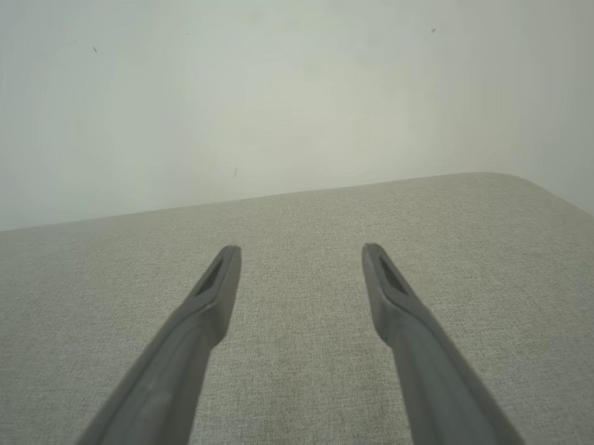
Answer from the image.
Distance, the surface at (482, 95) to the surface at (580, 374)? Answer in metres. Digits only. 0.532
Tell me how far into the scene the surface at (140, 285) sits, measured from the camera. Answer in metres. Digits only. 0.295
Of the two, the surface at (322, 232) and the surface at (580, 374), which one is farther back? surface at (322, 232)
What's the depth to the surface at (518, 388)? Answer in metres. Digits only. 0.163
